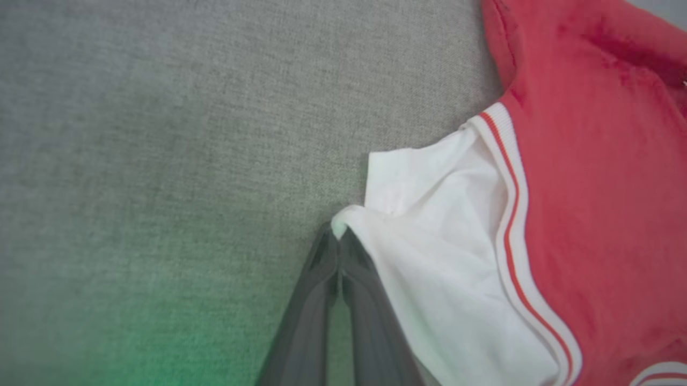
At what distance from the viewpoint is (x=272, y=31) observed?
0.099 meters

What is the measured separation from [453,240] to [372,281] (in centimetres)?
5.1

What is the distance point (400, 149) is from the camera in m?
0.108

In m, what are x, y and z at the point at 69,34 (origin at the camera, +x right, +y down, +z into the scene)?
(-0.088, -0.049, 0.079)

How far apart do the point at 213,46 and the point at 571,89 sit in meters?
0.190

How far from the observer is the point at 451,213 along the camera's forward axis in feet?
0.352

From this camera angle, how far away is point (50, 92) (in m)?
0.075

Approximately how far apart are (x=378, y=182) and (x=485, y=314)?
0.067 metres

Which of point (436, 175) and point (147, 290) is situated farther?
point (436, 175)

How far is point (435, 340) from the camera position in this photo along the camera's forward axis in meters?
0.098

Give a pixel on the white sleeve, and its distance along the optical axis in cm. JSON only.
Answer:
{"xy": [429, 241], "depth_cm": 10.1}

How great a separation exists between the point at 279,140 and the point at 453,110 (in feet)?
0.264

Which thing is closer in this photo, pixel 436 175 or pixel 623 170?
pixel 436 175

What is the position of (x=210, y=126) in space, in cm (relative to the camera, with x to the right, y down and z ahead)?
(-4.4, -1.9, 8.7)

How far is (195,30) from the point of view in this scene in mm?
90

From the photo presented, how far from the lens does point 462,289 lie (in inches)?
3.95

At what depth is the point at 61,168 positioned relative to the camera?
7.3cm

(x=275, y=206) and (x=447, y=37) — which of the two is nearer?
(x=275, y=206)
